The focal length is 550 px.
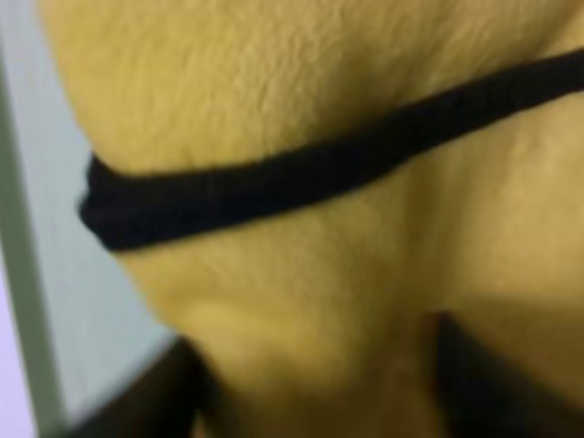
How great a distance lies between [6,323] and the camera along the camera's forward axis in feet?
0.706

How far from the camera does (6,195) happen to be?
0.204 metres

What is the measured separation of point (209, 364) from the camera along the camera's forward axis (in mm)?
100

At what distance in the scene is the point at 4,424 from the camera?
0.739 ft

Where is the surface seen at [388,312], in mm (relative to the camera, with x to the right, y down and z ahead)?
(16, 16, 96)

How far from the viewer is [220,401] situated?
0.099 meters

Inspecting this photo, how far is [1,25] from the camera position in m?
0.191

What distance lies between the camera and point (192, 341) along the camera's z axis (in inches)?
3.69

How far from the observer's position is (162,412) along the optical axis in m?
0.083

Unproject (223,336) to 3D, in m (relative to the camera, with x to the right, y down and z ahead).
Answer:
(-0.012, 0.019, 0.090)

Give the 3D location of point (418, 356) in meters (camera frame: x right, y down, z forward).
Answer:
(0.022, 0.025, 0.102)

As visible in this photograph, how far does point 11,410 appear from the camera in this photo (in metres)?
0.223

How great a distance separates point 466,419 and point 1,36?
191mm
